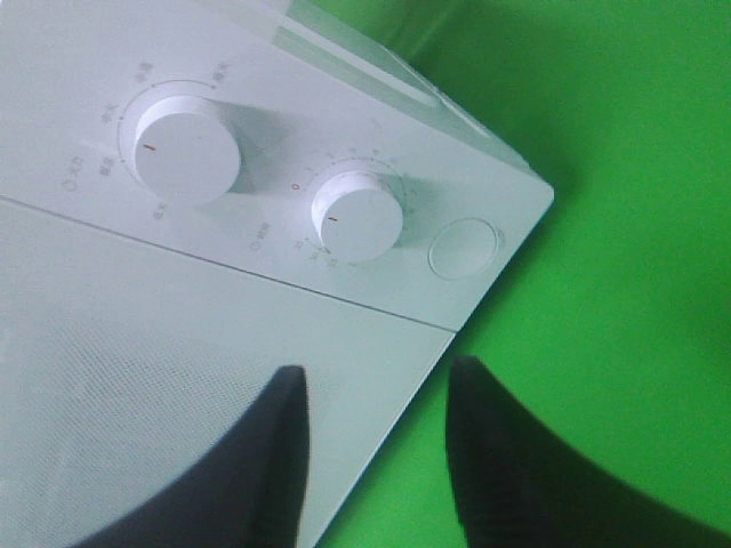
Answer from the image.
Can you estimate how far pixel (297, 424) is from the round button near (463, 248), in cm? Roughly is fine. 19 centimeters or so.
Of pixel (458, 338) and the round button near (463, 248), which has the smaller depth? Looks like the round button near (463, 248).
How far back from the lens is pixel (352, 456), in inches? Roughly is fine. Roughly 13 inches.
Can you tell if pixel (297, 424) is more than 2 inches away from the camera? Yes
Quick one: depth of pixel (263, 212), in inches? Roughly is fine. I'd estimate 9 inches.
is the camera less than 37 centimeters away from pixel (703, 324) Yes
